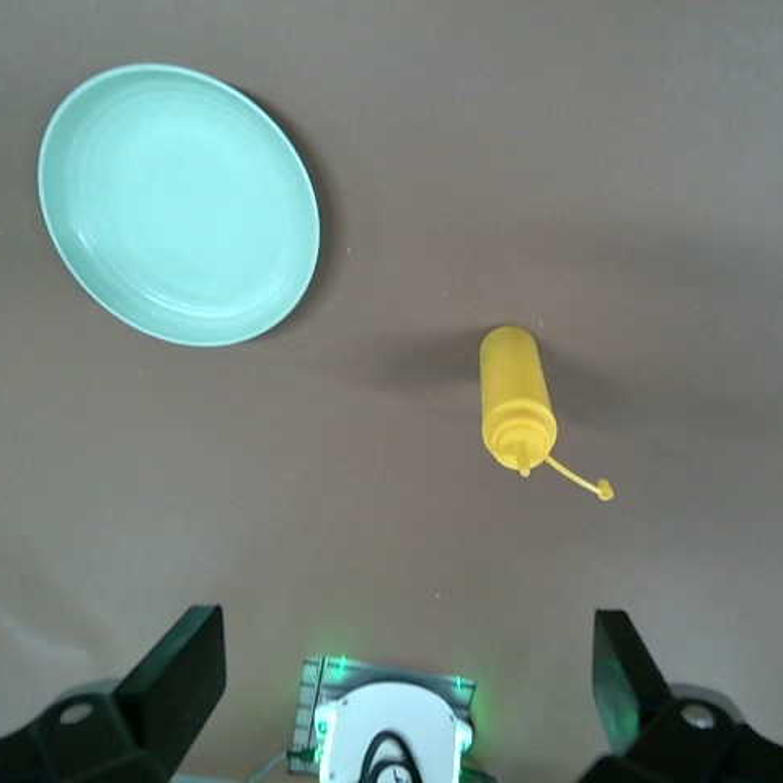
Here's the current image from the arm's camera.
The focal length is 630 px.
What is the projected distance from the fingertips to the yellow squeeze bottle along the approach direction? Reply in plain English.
Roughly 23.0 centimetres.
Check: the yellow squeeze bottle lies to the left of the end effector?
No
